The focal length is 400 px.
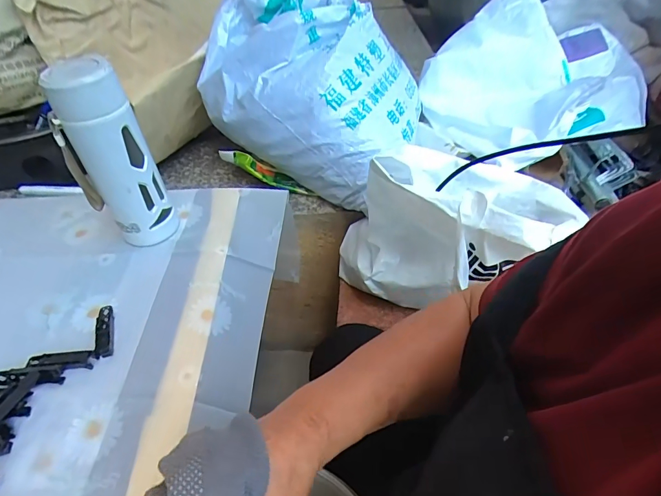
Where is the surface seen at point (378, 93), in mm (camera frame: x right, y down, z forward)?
(74, -237, 614)

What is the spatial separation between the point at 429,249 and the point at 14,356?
47.6 cm

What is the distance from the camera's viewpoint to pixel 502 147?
28.04 inches

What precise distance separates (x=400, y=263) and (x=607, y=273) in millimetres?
358

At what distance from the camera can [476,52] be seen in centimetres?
75.8

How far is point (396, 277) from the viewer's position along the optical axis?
21.59 inches

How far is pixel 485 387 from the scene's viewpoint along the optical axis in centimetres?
24.7

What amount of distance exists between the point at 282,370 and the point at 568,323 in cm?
84.0

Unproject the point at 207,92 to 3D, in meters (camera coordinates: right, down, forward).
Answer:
(-0.207, -0.262, 0.674)

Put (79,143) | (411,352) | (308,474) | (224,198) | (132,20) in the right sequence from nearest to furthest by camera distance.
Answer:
(308,474), (411,352), (79,143), (224,198), (132,20)

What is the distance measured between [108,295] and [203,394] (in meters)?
0.176

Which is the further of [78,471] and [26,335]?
[26,335]

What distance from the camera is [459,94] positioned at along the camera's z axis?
30.45 inches

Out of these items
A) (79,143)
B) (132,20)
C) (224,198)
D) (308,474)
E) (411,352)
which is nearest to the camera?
(308,474)

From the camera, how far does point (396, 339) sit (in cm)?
34.0

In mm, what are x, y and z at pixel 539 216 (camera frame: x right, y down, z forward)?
(263, -40, 504)

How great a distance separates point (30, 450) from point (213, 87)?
1.798 feet

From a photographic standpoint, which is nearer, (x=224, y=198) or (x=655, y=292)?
(x=655, y=292)

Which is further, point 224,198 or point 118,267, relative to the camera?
point 224,198

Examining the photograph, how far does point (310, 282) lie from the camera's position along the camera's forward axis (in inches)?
31.96

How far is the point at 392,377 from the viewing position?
1.006ft

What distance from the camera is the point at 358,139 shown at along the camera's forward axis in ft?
1.971

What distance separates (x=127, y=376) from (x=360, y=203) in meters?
0.395
